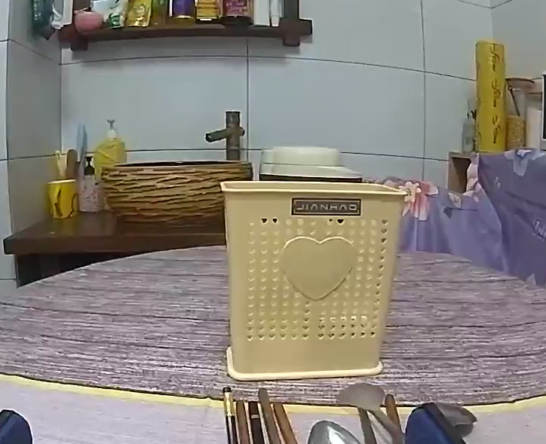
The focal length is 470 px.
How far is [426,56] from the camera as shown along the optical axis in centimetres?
145.4

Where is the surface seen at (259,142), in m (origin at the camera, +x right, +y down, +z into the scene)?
(-0.038, -0.250, 1.433)

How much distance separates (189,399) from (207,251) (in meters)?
0.486

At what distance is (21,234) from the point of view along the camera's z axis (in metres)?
0.978

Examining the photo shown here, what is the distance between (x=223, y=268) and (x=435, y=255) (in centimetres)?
36.8

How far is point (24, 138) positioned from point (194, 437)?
103.6 cm

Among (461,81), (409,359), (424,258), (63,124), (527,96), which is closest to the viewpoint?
(409,359)

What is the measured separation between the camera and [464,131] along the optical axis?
1.502 m

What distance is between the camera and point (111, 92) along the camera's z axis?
134.7 centimetres

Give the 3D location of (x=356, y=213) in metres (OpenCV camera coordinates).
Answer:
(0.062, -0.007, 0.343)

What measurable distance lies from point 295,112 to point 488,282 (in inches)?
36.75

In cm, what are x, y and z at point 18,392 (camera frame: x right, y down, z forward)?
(-20.1, 13.2, 30.9)

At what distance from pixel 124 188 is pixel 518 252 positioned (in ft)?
3.217

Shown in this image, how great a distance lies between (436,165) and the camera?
4.980ft

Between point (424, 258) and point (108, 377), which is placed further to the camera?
point (424, 258)

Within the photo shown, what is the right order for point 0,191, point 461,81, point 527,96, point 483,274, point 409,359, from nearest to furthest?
1. point 409,359
2. point 483,274
3. point 0,191
4. point 527,96
5. point 461,81

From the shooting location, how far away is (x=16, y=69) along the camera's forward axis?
975 mm

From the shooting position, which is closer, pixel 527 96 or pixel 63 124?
pixel 527 96

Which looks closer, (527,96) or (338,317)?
(338,317)

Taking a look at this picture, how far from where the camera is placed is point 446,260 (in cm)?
75.1

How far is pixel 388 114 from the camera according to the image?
57.90 inches

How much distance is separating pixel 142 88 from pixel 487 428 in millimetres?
1334

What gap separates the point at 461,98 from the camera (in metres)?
1.491
